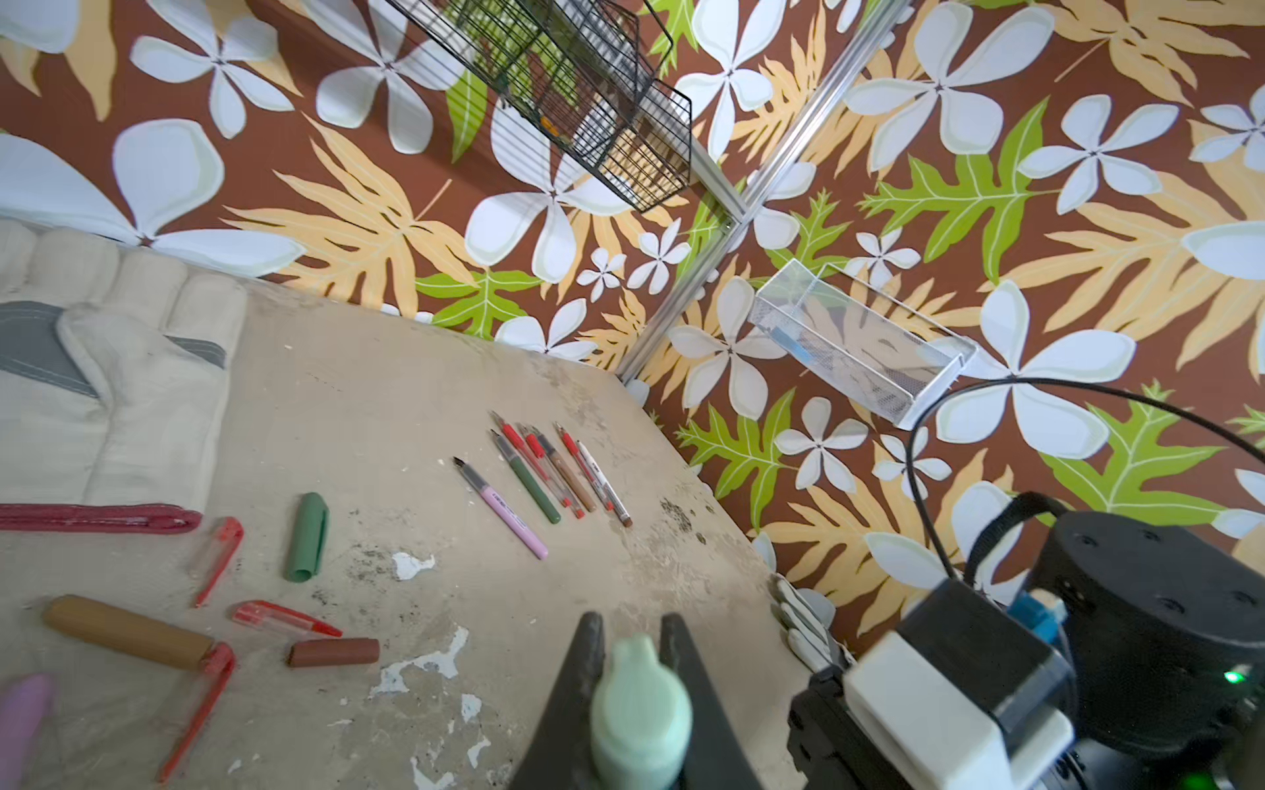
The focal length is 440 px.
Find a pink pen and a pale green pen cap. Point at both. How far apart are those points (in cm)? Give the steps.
Pink pen: pixel (510, 517), depth ≈ 40.2 cm
Pale green pen cap: pixel (640, 711), depth ≈ 5.6 cm
Difference across the image ≈ 12.9 cm
Depth difference = 40.2 − 5.6 = 34.6 cm
Total distance = √(difference across the image² + depth difference²) = √(12.9² + 34.6²) = 36.9 cm
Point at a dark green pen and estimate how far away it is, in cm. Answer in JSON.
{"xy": [530, 482], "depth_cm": 45.9}
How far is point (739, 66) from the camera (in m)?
0.66
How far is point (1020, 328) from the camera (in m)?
0.60
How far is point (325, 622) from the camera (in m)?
0.25
